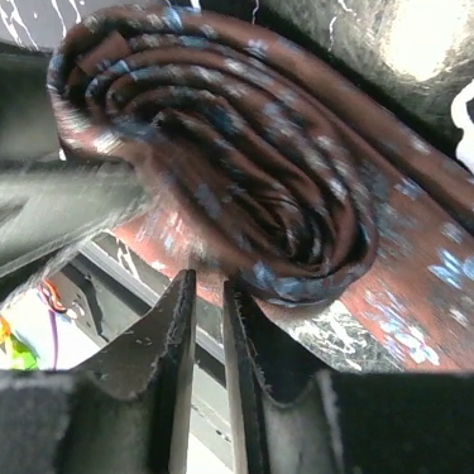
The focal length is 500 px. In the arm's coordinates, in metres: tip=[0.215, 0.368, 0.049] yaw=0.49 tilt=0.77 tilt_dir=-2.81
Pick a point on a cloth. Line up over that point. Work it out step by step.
Cloth: pixel (297, 191)
Going straight down, the gripper lands at: (207, 285)
Gap right in the picture ≈ 0.014 m
Gap up in the picture ≈ 0.032 m
Picture right, in the arm's axes = (cos(yaw), sin(yaw)) = (cos(0.49), sin(0.49)) = (0.882, 0.471)
Picture up, in the arm's axes = (-sin(yaw), cos(yaw)) = (-0.471, 0.882)
Move = gap right × picture right + gap up × picture up = 0.014 × (0.882, 0.471) + 0.032 × (-0.471, 0.882) = (-0.003, 0.035) m
Target = tip + move = (0.215, 0.368) + (-0.003, 0.035) = (0.212, 0.403) m
Distance to move = √((-0.003)² + 0.035²) = 0.035 m
Lined up to begin with (within 0.02 m)? 0.035 ≥ 0.02, so no
